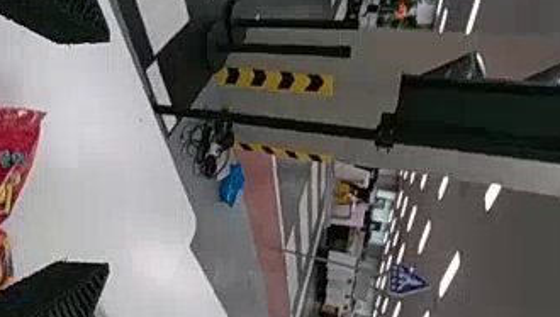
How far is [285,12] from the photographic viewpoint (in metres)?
3.928

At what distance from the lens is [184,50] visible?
2.064 metres

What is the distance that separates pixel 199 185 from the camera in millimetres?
2517

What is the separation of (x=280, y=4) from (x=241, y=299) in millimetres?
3121

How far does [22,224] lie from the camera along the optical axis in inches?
15.62

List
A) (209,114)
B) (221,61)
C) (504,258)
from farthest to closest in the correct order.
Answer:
(504,258) → (221,61) → (209,114)

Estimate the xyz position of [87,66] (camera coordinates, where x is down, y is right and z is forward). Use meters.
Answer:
(-0.119, -0.249, 0.453)

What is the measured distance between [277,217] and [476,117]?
12.012 feet

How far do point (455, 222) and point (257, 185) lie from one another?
4.994 meters

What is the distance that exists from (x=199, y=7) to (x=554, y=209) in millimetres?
3929

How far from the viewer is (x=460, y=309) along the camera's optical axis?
6111mm

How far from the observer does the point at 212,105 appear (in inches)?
100.51

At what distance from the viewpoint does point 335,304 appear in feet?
37.003

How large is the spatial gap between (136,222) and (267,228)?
12.913ft

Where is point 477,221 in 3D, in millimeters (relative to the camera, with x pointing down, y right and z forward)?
(986, 3085, 6061)

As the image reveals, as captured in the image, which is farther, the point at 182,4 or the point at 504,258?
the point at 504,258

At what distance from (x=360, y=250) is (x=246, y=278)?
7793 millimetres

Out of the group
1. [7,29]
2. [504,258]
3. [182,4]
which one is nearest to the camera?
[7,29]

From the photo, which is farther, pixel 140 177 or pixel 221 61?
pixel 221 61

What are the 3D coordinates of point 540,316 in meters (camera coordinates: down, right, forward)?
(1.586, 2.598, 3.936)

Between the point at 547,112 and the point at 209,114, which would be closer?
the point at 547,112

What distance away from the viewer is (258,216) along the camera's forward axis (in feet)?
13.386

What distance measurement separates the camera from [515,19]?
529.0cm
